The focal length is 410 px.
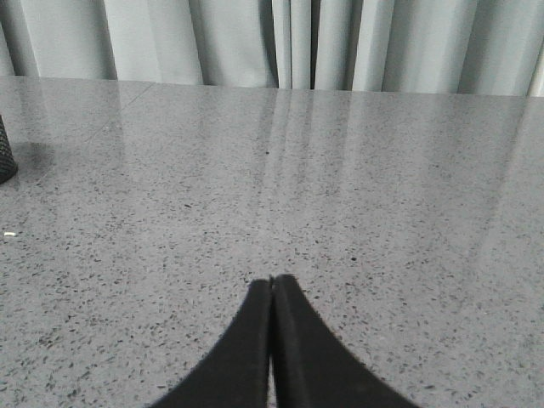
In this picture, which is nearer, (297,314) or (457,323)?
(297,314)

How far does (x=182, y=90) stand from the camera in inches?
23.23

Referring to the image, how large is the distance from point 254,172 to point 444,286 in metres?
0.182

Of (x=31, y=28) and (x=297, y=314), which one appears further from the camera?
(x=31, y=28)

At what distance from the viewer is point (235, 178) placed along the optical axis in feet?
1.147

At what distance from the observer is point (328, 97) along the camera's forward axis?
0.584 metres

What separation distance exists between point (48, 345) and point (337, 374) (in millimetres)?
172

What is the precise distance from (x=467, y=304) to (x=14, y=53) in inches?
28.08

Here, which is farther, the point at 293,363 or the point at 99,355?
the point at 99,355

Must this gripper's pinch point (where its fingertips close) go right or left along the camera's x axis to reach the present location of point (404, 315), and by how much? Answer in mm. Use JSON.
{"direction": "right", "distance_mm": 66}

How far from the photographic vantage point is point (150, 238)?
10.60 inches

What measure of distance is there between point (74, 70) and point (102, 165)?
1.173 feet

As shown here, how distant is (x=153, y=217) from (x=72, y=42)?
462 mm

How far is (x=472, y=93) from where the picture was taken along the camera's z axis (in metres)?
0.649

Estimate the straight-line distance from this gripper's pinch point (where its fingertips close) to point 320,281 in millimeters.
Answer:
124

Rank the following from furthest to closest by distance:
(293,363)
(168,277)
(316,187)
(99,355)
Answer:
(316,187)
(168,277)
(99,355)
(293,363)

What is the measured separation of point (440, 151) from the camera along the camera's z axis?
1.372 feet

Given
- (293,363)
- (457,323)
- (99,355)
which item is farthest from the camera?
(457,323)

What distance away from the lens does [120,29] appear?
2.007ft

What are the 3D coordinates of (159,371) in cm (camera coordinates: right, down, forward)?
(-5.0, 7.6, 18.2)

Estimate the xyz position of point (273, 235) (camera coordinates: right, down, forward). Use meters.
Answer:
(-0.001, 0.027, 0.277)

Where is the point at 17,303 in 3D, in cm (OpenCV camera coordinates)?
(-13.2, 5.5, 21.5)

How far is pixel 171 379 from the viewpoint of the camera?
17.9 centimetres

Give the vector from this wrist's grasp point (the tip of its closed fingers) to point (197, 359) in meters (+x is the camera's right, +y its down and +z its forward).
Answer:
(-0.036, 0.042, 0.071)

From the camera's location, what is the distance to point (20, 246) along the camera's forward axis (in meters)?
0.258

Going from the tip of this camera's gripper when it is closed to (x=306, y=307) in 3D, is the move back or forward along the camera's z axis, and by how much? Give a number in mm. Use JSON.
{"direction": "back", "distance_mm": 23}

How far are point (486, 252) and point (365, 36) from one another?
43.9cm
